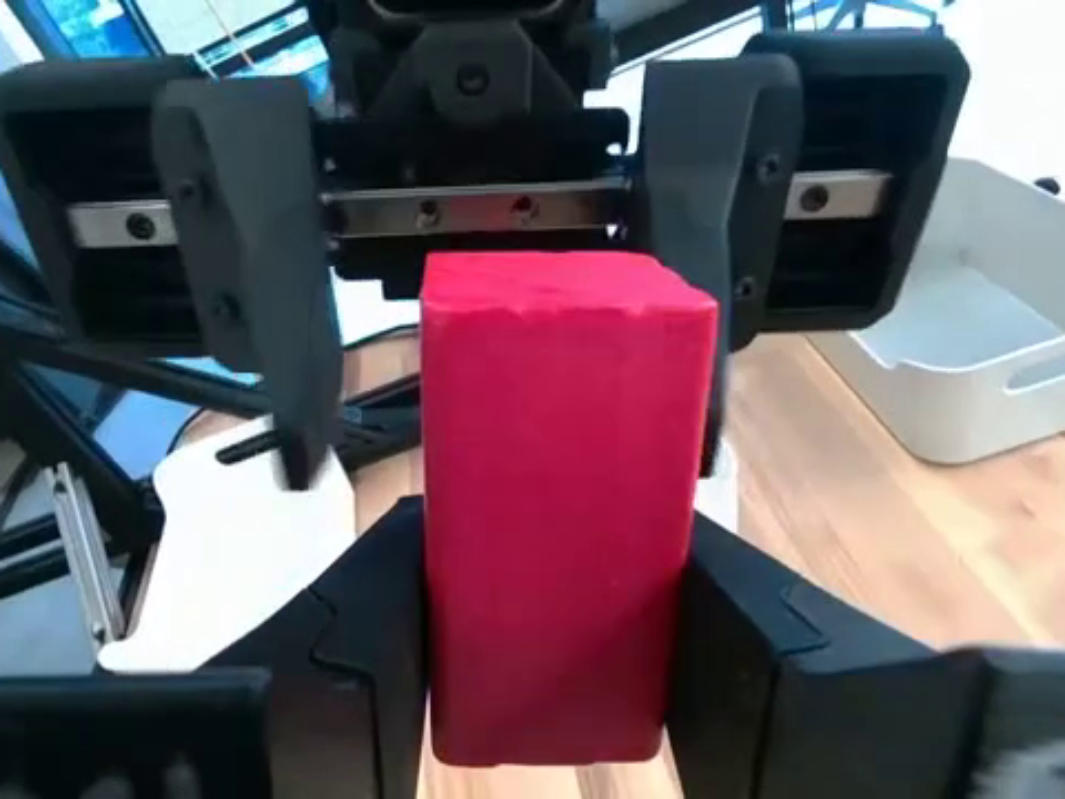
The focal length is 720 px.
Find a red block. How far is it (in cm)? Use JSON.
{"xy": [566, 334], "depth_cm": 7.2}
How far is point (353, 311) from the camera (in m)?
0.80
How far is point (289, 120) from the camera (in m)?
0.13
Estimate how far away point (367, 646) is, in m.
0.07
